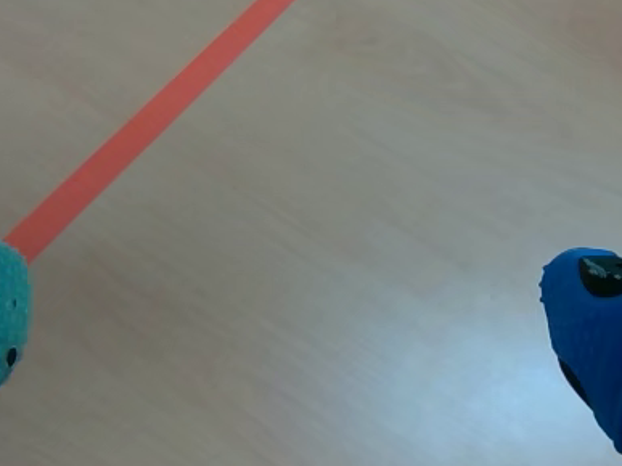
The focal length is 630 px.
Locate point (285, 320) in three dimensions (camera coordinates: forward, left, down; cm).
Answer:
(31.0, 1.2, 4.3)

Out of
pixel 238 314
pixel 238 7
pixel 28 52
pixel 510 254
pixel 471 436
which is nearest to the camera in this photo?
pixel 471 436

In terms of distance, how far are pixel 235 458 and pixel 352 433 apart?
5.4 centimetres

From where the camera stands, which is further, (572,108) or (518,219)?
(572,108)

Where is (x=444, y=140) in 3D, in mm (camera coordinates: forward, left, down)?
(374, -80, -55)

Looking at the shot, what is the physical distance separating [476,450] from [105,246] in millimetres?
207

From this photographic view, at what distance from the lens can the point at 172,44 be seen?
39.8 cm

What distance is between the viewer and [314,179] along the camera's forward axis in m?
0.354

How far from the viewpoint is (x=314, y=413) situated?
0.942 ft

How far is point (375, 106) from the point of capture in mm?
384

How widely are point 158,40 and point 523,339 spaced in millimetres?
280

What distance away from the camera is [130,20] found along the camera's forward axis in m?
0.406

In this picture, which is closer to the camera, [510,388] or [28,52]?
[510,388]

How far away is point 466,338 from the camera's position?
31.0 centimetres

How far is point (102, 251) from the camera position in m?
0.323

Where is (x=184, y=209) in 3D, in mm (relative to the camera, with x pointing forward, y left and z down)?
(339, 67, -12)

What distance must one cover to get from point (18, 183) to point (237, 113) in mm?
125

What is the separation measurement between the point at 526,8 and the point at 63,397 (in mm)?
382

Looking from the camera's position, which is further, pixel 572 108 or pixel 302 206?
pixel 572 108

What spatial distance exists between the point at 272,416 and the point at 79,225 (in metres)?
0.141

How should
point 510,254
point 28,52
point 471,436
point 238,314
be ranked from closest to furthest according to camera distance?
point 471,436 < point 238,314 < point 510,254 < point 28,52

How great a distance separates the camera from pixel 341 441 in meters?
0.282

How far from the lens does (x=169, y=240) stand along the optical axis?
329mm
